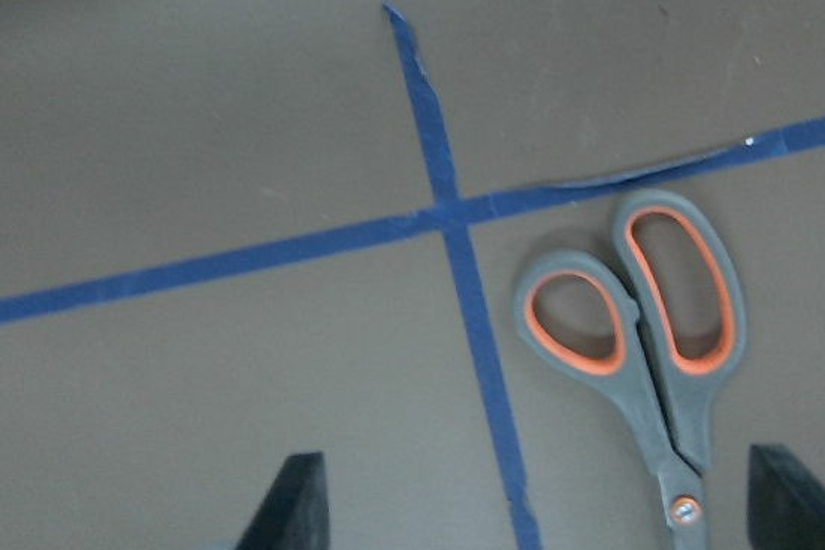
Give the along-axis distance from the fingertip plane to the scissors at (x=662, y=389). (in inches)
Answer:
Around 3.4 in to go.
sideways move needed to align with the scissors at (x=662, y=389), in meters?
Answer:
Best guess: 0.052 m to the right.
